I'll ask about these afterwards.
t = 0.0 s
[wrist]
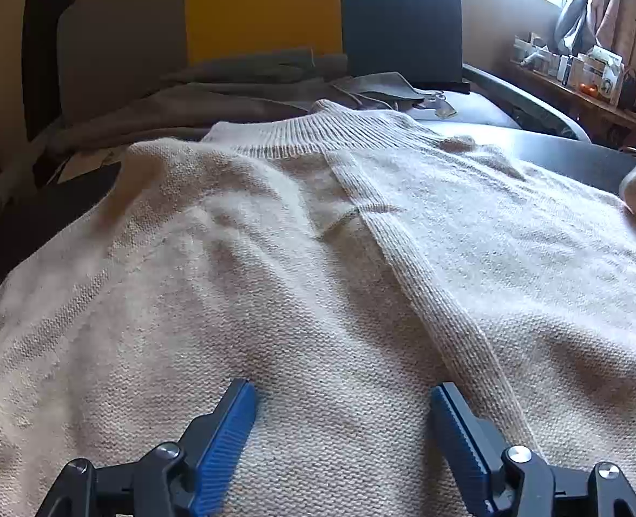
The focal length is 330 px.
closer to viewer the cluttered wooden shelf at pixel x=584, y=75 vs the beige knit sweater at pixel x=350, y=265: The beige knit sweater.
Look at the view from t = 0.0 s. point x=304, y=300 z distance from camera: 15 centimetres.
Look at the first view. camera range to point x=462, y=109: 64 centimetres.
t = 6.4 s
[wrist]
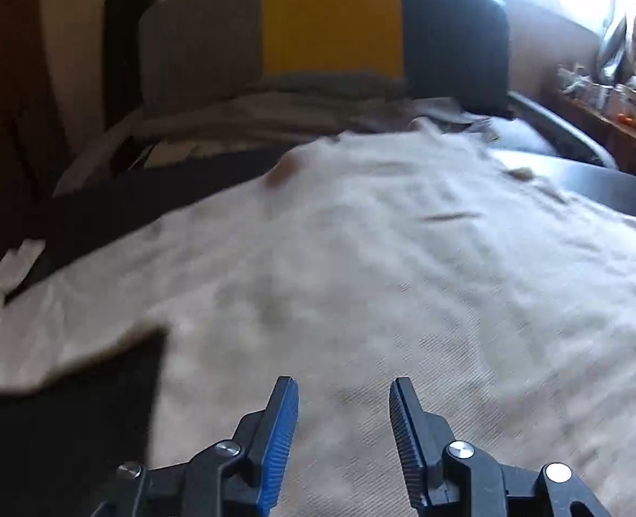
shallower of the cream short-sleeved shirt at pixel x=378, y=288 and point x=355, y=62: The cream short-sleeved shirt at pixel x=378, y=288.
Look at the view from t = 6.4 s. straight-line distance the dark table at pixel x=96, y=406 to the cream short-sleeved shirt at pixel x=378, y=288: 21 centimetres.
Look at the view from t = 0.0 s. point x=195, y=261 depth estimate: 17 centimetres.
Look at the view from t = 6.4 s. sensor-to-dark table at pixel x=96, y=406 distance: 17 centimetres.
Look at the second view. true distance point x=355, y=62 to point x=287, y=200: 69 centimetres.
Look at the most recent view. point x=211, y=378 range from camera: 18 centimetres.
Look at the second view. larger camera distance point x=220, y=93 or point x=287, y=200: Point x=220, y=93.
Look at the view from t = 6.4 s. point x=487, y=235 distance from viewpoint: 26 centimetres.
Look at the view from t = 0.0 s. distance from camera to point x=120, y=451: 10 centimetres.
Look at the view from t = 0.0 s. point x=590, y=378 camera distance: 11 centimetres.
